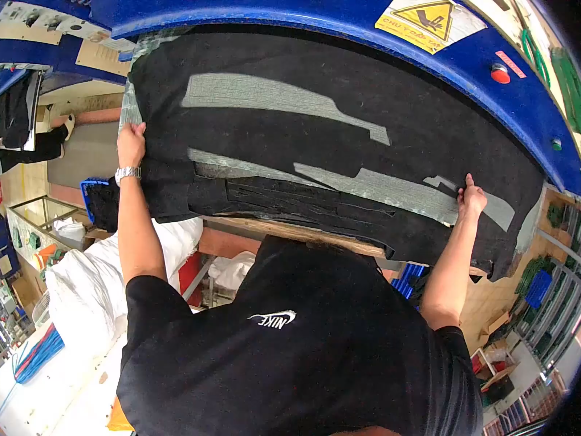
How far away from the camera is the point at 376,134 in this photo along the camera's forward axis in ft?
1.460

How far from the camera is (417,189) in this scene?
0.479m

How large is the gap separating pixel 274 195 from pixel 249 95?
0.758ft

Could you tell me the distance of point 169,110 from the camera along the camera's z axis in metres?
0.427

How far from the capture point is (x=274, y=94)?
422 millimetres

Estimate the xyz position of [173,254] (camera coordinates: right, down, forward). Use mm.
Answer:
(-622, 195, 1062)

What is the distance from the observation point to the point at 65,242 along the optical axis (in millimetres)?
1004

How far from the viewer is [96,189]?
1343mm

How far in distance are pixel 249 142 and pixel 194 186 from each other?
6.65 inches

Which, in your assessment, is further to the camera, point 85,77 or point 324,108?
point 85,77

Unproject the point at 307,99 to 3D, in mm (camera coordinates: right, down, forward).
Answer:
(40, -250, 425)

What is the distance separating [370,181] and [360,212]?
0.244ft

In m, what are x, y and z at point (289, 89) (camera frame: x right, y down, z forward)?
(0.003, -0.271, 0.418)

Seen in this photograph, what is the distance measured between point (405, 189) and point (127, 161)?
620 millimetres

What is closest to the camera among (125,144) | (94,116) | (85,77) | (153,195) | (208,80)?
(125,144)

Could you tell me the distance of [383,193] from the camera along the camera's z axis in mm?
488

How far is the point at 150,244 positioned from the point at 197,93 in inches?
13.53

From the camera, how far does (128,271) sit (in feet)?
0.980

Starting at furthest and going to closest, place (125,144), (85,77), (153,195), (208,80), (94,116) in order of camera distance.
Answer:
(94,116) → (85,77) → (153,195) → (208,80) → (125,144)

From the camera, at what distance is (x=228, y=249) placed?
1666mm

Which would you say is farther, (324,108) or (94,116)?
(94,116)

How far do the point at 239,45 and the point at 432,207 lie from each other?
0.601 meters
